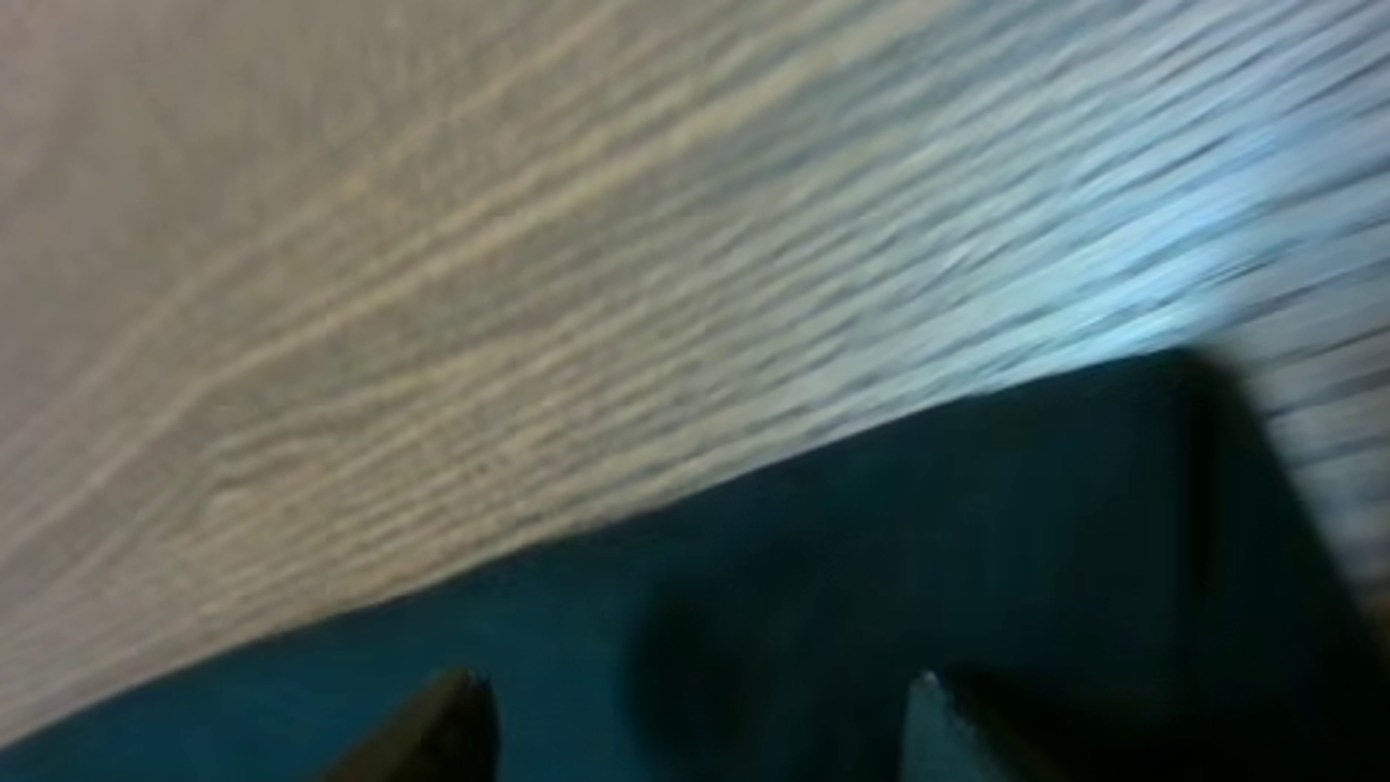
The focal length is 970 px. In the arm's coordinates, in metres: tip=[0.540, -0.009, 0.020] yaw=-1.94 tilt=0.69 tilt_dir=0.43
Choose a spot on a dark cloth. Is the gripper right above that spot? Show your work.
Dark cloth: at (1050, 537)
Going straight down, the gripper lands at: (807, 657)
Offset right in the image ≈ 0.029 m
Offset up in the image ≈ 0.018 m
Image right, in the arm's axes = (cos(yaw), sin(yaw)) = (cos(-1.94), sin(-1.94)) = (-0.361, -0.933)
Image up, in the arm's axes = (-sin(yaw), cos(yaw)) = (0.933, -0.361)
Move = offset right × image right + offset up × image up = 0.029 × (-0.361, -0.933) + 0.018 × (0.933, -0.361) = (0.006, -0.034) m
Target = tip + move = (0.540, -0.009) + (0.006, -0.034) = (0.546, -0.043) m
Distance to move = √(0.006² + (-0.034)²) = 0.035 m
Lined up (within 0.02 m)? 0.035 ≥ 0.02, so no
